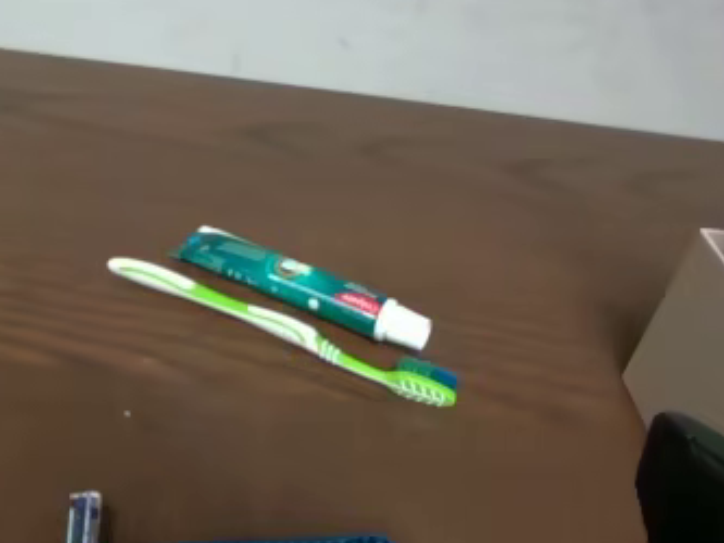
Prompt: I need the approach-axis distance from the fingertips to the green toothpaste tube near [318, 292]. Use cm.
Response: approx. 23.0 centimeters

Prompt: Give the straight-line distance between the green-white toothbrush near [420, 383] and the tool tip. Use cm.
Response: approx. 24.1 centimeters

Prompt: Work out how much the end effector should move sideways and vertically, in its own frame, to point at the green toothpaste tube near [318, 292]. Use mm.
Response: 15 millimeters to the right, 124 millimeters down

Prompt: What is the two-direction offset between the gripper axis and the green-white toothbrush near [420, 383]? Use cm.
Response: 6.1 centimeters to the right, 14.4 centimeters down

